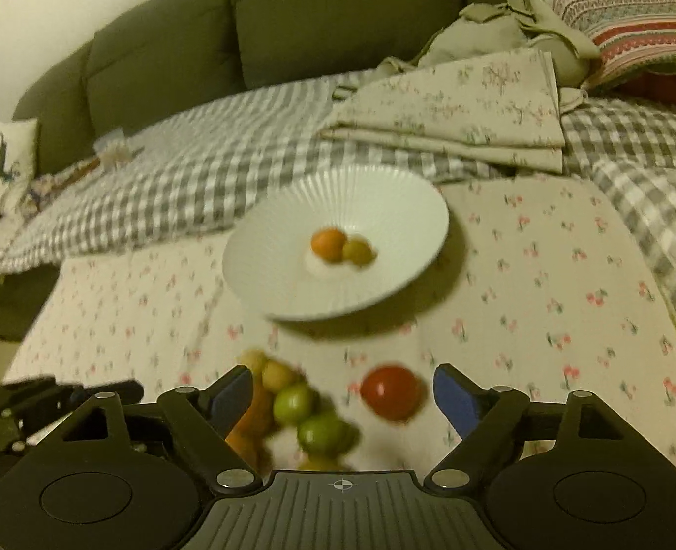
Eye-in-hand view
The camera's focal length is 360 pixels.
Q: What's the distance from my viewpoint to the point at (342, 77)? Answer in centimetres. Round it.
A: Roughly 72 centimetres.
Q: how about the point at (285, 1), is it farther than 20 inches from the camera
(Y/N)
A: Y.
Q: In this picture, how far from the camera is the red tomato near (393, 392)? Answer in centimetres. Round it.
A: Looks like 22 centimetres.
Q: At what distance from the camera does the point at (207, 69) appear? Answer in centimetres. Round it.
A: 81 centimetres.
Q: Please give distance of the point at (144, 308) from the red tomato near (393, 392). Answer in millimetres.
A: I'd say 311 millimetres.
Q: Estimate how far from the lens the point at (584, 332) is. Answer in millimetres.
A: 217 millimetres from the camera.
